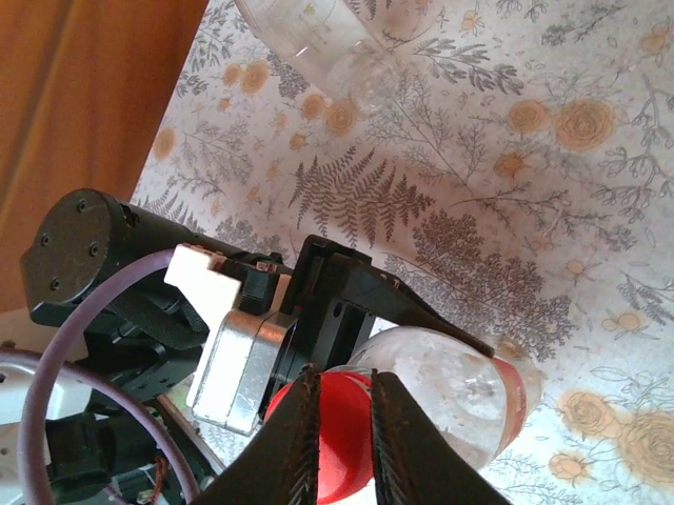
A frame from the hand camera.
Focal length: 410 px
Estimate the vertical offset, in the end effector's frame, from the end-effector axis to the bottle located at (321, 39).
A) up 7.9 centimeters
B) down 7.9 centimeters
A
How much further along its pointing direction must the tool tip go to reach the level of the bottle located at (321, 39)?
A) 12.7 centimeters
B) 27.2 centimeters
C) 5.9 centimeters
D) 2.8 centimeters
B
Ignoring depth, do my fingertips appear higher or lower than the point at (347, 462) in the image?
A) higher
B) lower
A
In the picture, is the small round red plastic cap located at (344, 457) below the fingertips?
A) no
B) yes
B
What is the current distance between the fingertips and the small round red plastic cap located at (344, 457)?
1.6 centimeters
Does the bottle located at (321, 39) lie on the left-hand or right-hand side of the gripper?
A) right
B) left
B
